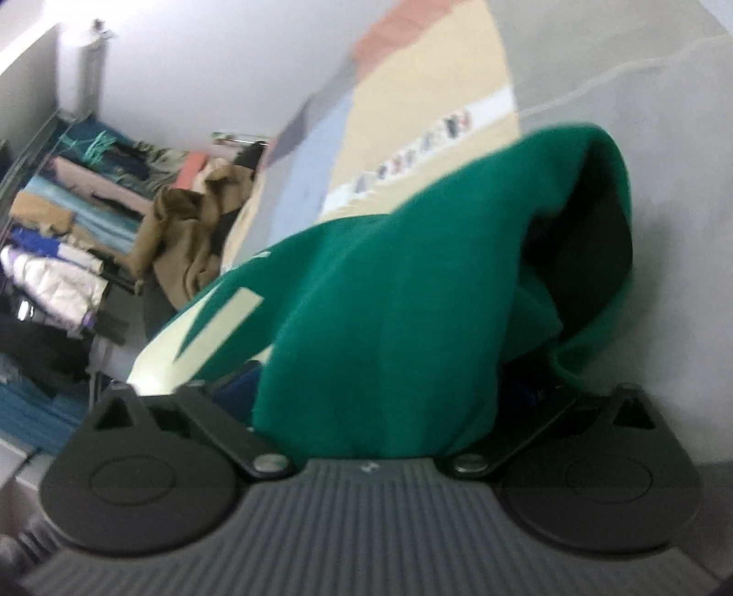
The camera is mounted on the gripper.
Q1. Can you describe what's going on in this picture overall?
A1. A gripper with two dark pads is at the bottom of the view, with bunched green fabric between them. The fabric lies over a pale grey surface with a band of coloured patches and some lettering. Off to the left is a tilted view of a room with many clothes or fabrics in various colours piled or hung together.

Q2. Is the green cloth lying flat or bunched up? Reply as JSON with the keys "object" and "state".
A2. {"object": "green cloth", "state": "bunched up"}

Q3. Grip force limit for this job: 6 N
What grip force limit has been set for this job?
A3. The grip force limit is set to 6 N.

Q4. Would you say the brown jacket near [197, 229] sits under 200 cm away from the camera?
A4. Yes

Q5. Is pixel [307, 215] less than 70 cm from the camera?
A5. Yes

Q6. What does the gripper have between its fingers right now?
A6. It has a bunched-up piece of green fabric between its fingers.

